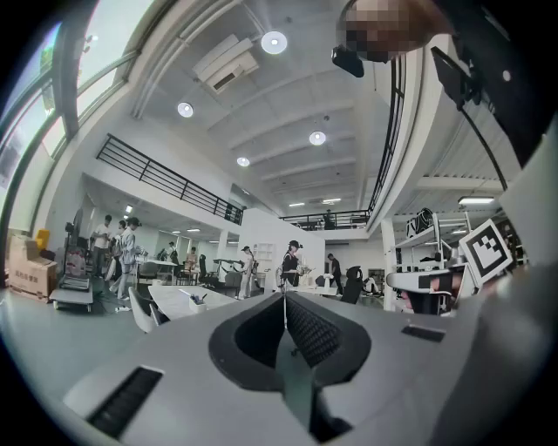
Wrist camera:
camera depth of the point at (175,165) = 3.50 m
the point at (209,142) vs the point at (350,158) closest = the point at (209,142)
the point at (200,246) distance from lens = 6.50 m
the point at (240,234) observed depth = 5.66 m
the point at (241,180) depth = 6.27 m
the point at (340,234) distance to camera = 5.01 m
